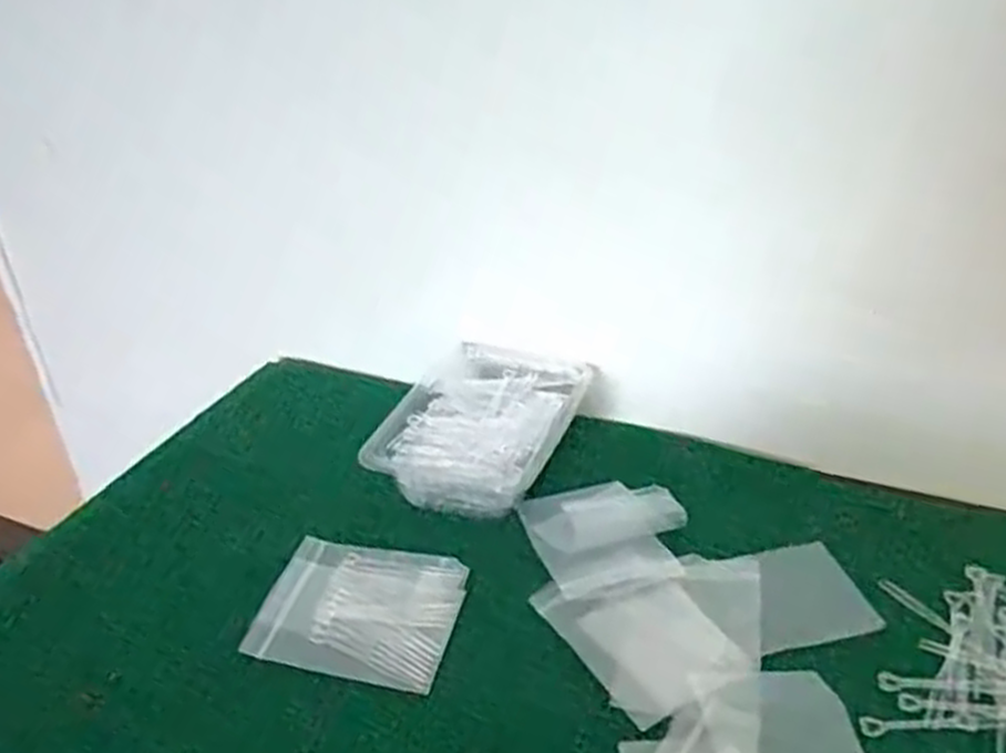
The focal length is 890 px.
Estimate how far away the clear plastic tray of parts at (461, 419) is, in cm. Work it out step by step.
Edges: (534, 353), (415, 506)
Physical span ~ 15.2 cm
Apparent span = sqrt((534 - 415)**2 + (506 - 353)**2) = 194 px
Depth = focal length * physical span / apparent span = 890 * 15.2 / 194 = 69.7 cm
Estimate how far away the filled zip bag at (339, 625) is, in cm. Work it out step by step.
Edges: (270, 590), (453, 629)
Physical span ~ 12.0 cm
Apparent span = sqrt((453 - 270)**2 + (629 - 590)**2) = 187 px
Depth = focal length * physical span / apparent span = 890 * 12.0 / 187 = 57.1 cm
